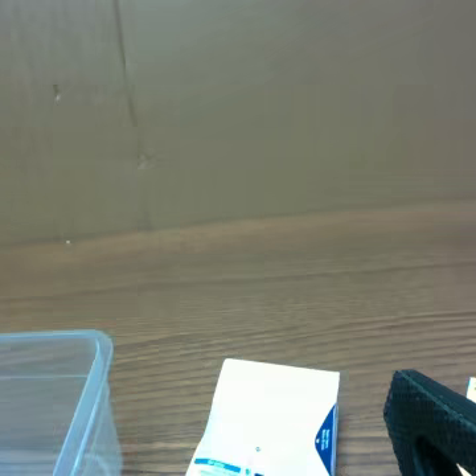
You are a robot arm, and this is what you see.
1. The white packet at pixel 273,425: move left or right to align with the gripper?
left
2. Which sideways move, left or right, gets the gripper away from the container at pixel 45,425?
right
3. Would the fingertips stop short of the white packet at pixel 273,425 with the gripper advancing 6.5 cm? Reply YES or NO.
YES
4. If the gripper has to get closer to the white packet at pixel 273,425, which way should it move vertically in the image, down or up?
down
